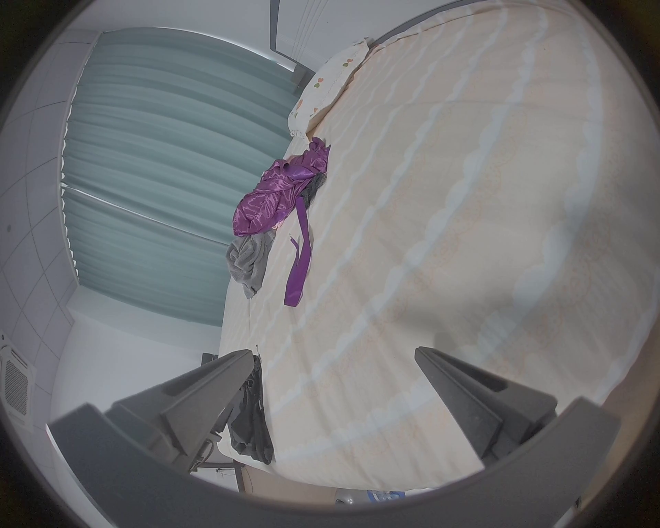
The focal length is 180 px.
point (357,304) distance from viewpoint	16.7 centimetres
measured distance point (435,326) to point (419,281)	3.3 centimetres
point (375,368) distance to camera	12.8 centimetres
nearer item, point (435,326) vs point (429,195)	point (435,326)
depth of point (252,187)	145.4 centimetres
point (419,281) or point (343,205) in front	point (419,281)
